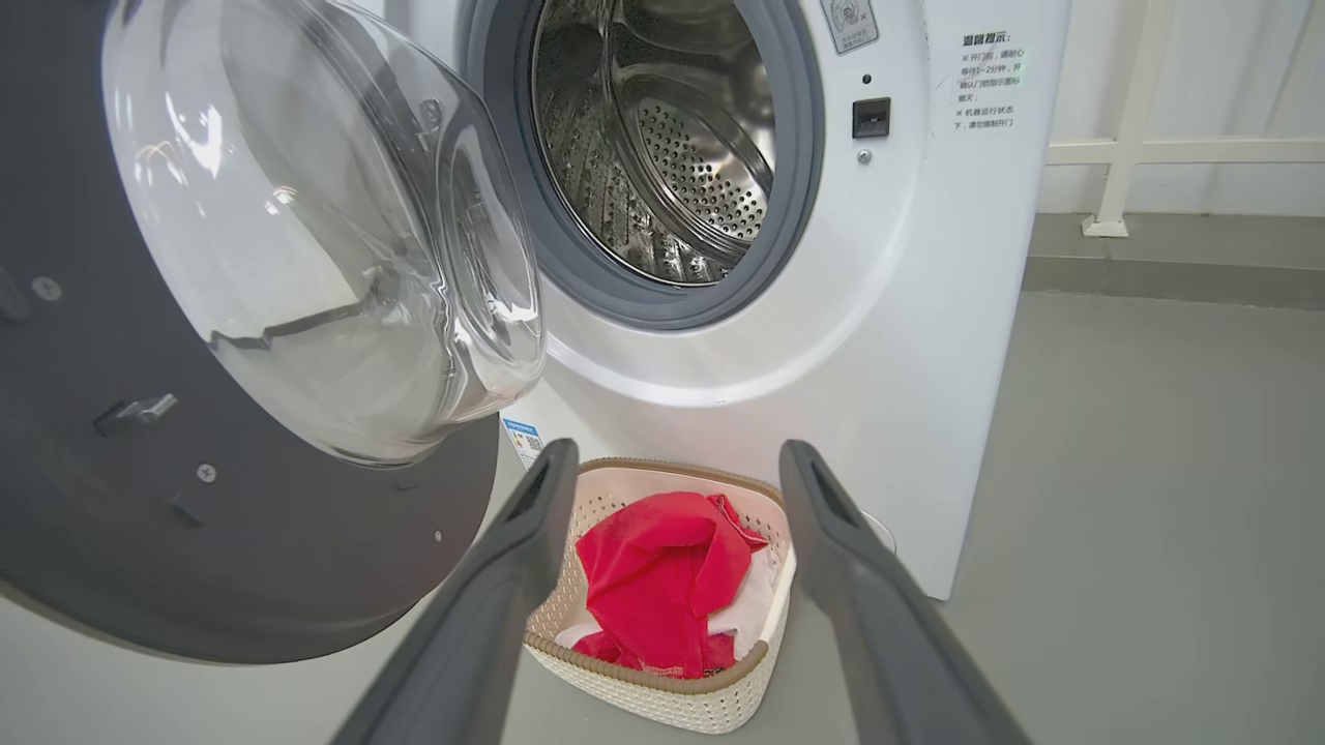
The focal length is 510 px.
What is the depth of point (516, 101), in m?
0.490
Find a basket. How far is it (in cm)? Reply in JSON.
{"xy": [706, 705], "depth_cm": 41.4}
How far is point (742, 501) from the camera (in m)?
0.552
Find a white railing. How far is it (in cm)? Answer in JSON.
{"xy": [1124, 151], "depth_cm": 90.7}
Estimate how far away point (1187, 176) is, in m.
0.969
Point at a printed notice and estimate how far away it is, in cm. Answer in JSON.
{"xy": [991, 70], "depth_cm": 25.9}
